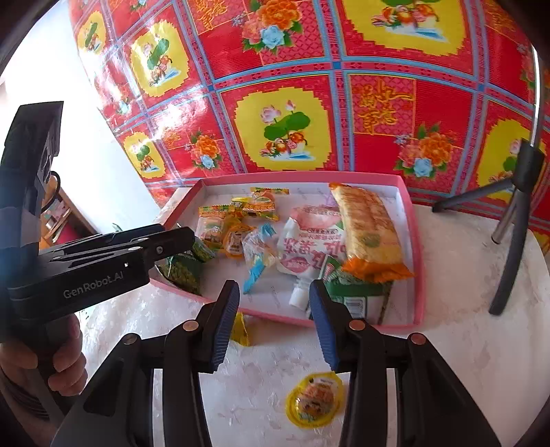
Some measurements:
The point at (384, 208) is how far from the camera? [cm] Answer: 15.4
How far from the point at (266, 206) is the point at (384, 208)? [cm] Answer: 12.5
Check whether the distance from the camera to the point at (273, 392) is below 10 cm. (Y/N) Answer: N
